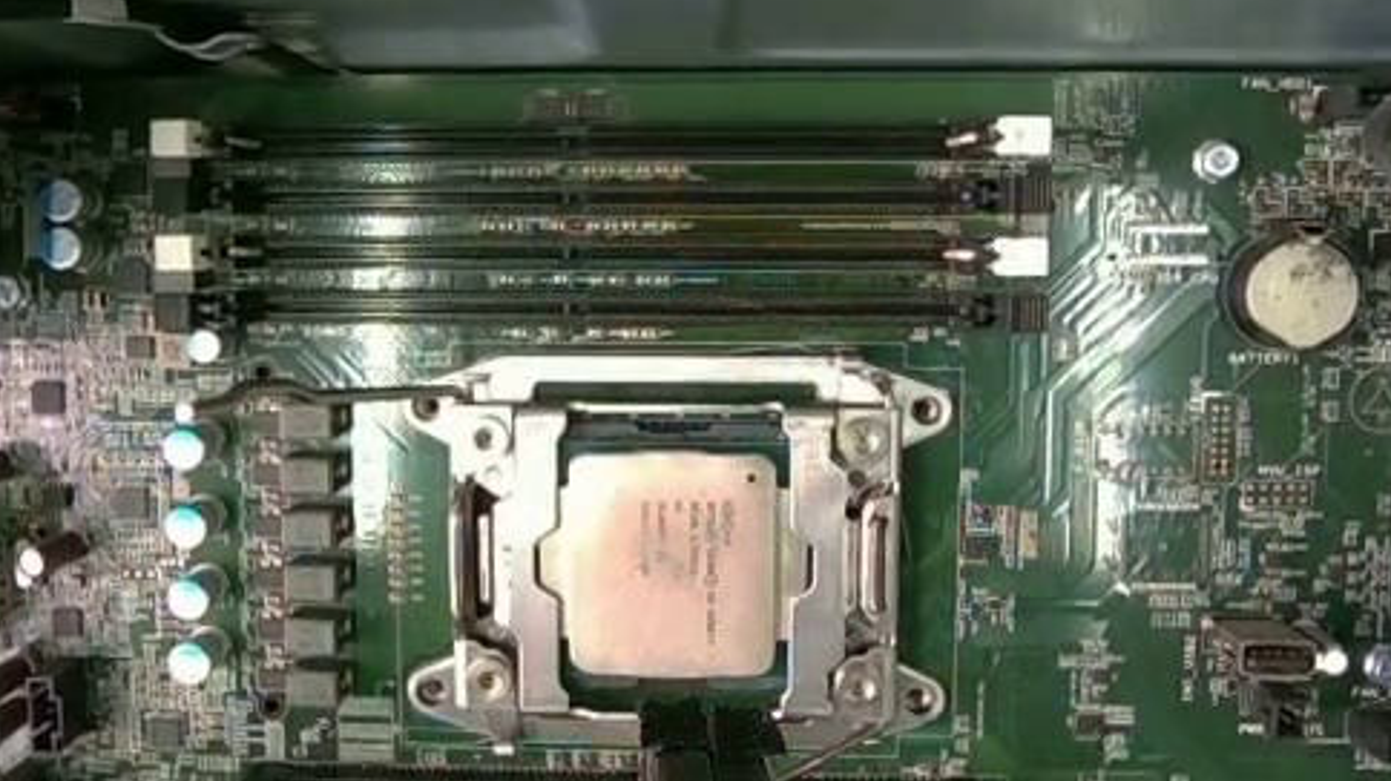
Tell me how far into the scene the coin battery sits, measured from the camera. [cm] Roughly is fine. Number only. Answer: 20
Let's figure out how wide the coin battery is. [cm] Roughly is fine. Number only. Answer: 2
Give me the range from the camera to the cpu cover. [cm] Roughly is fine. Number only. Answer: 21
